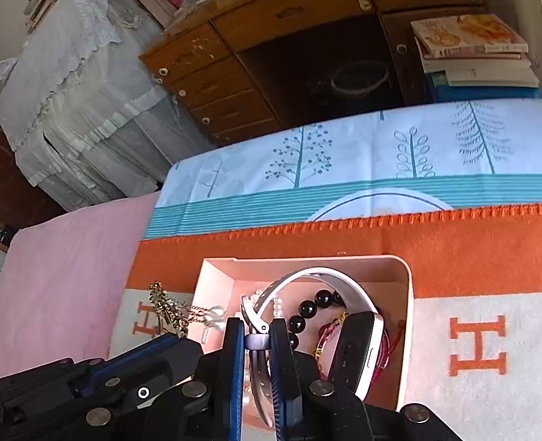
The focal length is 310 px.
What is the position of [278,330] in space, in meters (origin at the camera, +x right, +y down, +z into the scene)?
(0.003, 0.040, 0.107)

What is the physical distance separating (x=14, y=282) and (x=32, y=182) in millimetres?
1098

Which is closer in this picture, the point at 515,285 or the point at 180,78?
the point at 515,285

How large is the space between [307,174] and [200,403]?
0.982 ft

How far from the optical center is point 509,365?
154 millimetres

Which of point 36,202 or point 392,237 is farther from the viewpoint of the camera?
point 36,202

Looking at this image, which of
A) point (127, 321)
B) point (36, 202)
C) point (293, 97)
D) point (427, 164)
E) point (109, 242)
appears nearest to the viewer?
point (427, 164)

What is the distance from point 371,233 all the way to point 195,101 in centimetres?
112.9

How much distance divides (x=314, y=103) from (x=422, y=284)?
121.1 centimetres

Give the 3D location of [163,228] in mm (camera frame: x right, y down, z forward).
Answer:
(-154, 10, 423)

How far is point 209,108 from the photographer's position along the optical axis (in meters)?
1.22

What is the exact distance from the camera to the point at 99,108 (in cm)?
115.6

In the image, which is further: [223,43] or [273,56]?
[273,56]

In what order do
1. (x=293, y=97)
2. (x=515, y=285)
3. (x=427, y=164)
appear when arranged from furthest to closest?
1. (x=293, y=97)
2. (x=427, y=164)
3. (x=515, y=285)

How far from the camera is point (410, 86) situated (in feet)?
2.97

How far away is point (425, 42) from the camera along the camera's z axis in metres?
0.54

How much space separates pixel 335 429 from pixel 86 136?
164.2cm

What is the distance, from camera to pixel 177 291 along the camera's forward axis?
34.4cm

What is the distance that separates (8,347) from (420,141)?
1455 millimetres

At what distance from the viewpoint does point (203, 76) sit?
3.525 ft

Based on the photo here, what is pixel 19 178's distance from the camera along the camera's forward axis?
2.41 metres

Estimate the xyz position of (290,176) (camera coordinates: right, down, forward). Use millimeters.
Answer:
(23, -50, 355)

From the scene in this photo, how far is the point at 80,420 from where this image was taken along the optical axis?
5.5cm
